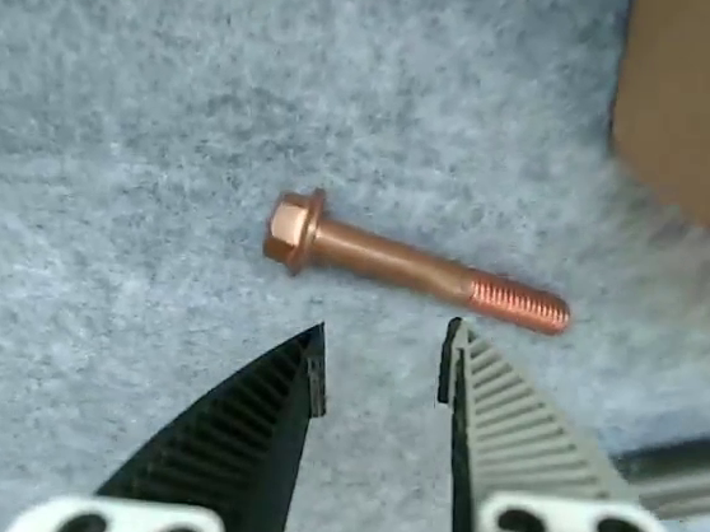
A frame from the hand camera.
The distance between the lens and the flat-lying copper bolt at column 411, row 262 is 0.13 m.
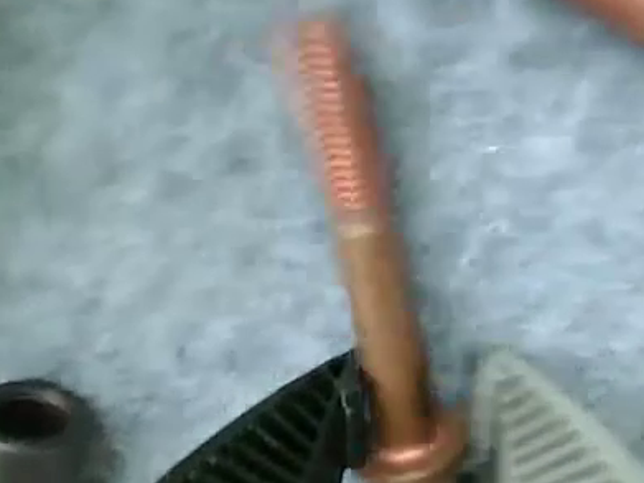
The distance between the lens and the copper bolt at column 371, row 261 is 0.11 m.
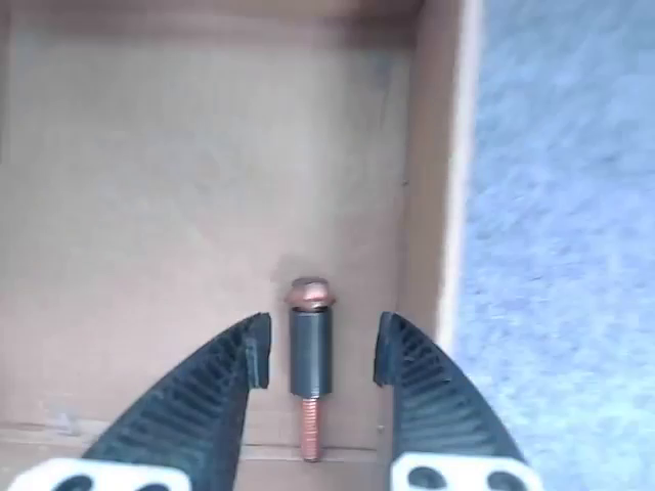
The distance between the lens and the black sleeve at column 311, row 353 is 0.19 m.
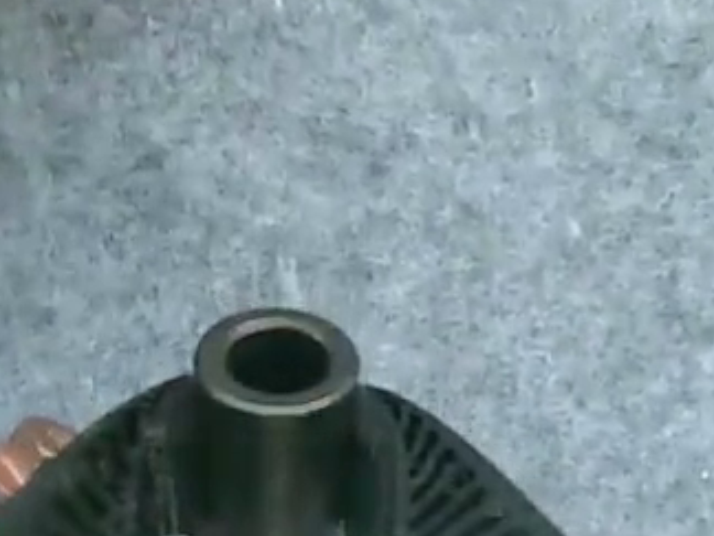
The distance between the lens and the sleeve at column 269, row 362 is 0.12 m.
